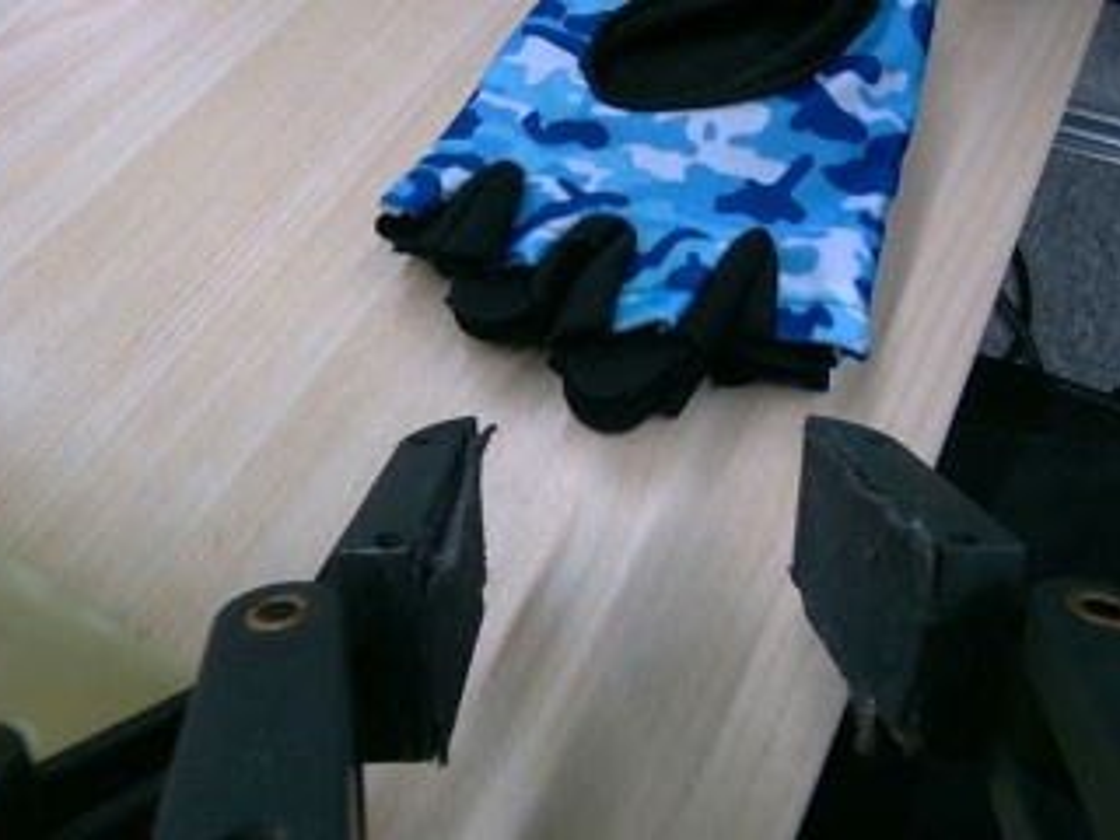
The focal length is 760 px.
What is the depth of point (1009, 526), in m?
0.23
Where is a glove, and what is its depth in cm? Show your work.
Pixel: (645, 197)
Edges: (383, 215), (883, 215)
Size in the image = 883 - 383 = 500 px
Real size: about 9.3 cm
Distance from the camera = focal length * real size / size in the image = 760 * 9.3 / 500 = 14.1 cm
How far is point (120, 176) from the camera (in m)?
0.18
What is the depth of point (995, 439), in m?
0.26
